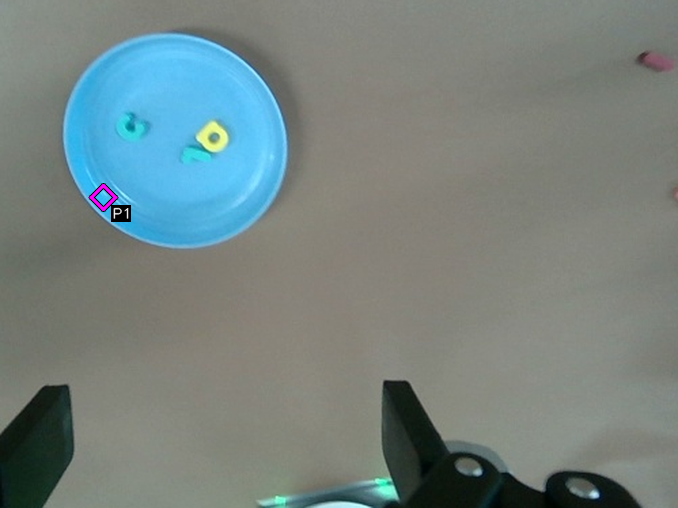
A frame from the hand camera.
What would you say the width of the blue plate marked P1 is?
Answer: 19.9 centimetres
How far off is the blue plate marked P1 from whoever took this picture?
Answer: 49.5 centimetres from the camera.
